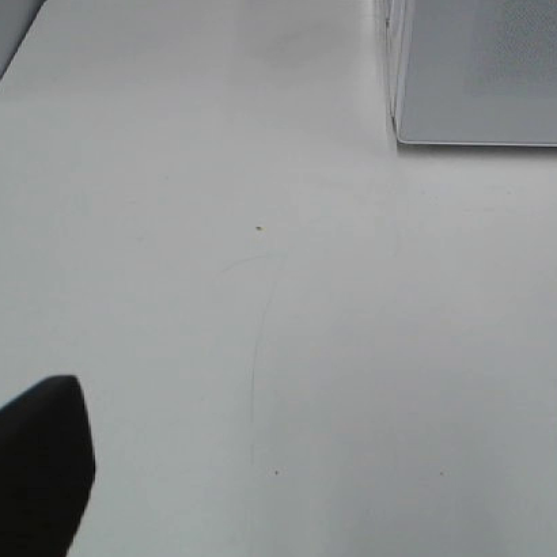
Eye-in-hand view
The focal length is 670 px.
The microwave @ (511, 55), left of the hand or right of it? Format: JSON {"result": "right"}
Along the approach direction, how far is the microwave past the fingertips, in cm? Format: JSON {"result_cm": 38}
